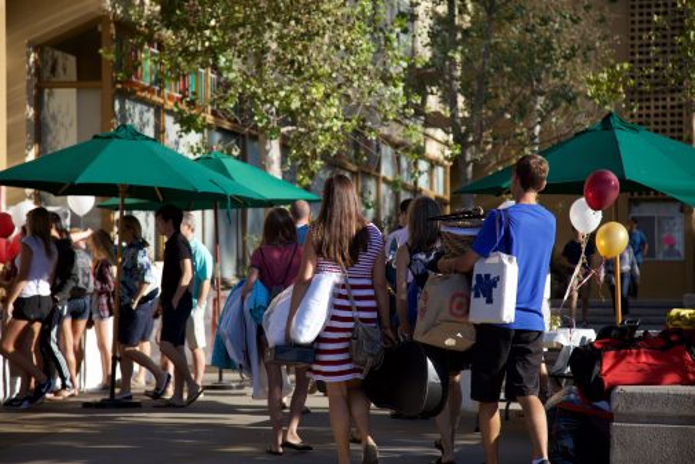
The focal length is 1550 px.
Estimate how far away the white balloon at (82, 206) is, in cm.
1879.7
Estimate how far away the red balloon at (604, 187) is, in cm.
1206.2
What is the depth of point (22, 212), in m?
17.422
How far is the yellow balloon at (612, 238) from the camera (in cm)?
1349.2
